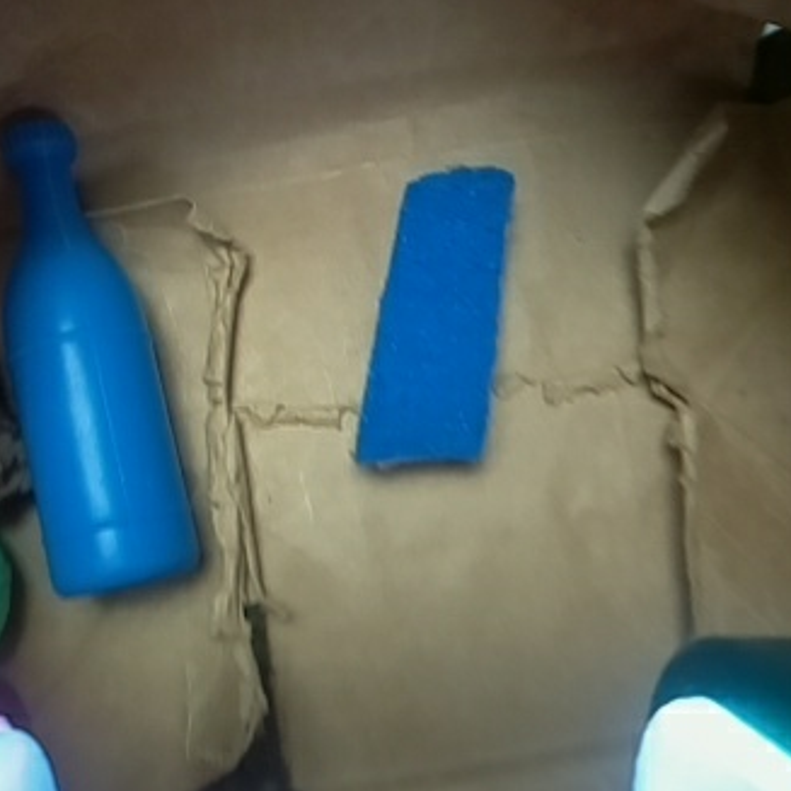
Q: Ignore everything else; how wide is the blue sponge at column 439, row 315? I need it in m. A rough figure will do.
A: 0.03 meters wide.
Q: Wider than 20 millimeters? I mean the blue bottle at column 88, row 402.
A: Yes
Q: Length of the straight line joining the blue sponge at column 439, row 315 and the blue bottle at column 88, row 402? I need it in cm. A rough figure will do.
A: Straight line: 8 centimeters.
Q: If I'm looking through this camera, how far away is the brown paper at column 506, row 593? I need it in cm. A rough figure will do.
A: I'd say 19 centimeters.
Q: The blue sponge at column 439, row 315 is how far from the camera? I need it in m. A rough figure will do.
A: Around 0.18 meters.
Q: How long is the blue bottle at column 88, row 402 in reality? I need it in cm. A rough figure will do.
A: Around 11 centimeters long.
